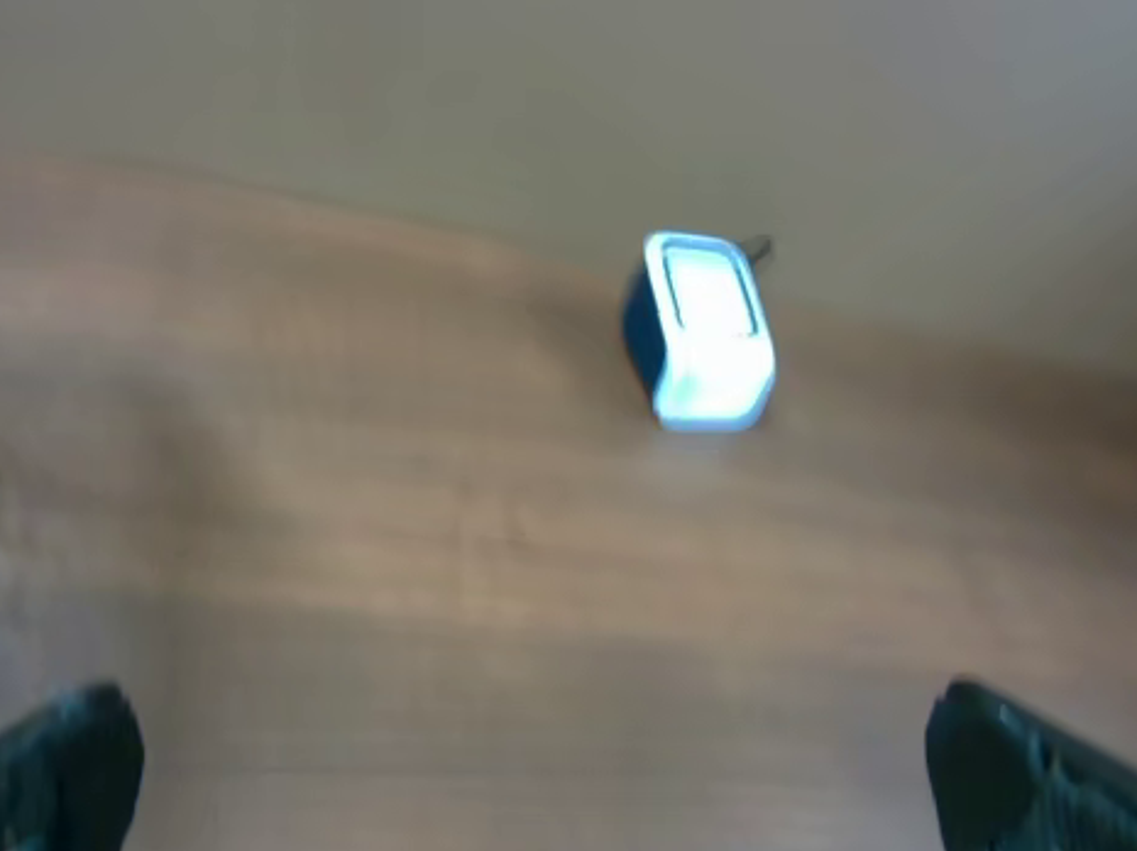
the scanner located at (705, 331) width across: 110 millimetres
